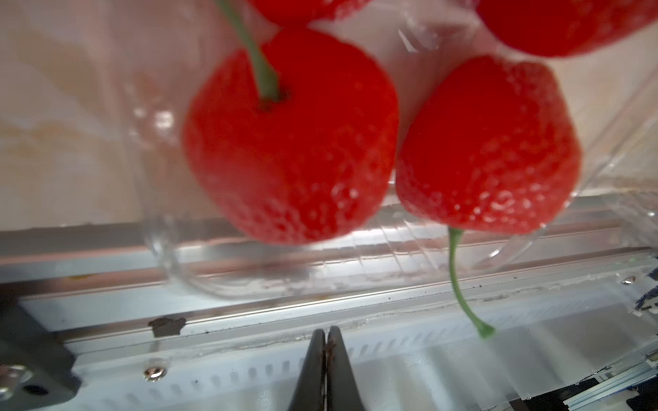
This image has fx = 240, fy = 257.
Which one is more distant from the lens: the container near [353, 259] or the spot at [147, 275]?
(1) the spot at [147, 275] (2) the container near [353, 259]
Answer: 2
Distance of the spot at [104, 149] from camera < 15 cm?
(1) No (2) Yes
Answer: 2
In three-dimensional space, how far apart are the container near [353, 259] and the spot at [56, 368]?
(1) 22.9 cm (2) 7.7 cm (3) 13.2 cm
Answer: 3
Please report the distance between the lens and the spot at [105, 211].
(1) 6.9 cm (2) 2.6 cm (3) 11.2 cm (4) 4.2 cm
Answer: 1
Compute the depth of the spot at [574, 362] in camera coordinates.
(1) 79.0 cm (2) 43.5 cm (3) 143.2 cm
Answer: 2
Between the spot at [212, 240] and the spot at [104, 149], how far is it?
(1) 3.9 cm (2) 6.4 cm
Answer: 1
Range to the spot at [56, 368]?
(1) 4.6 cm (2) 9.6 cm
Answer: 2
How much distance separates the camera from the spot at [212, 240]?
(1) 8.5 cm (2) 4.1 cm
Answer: 1
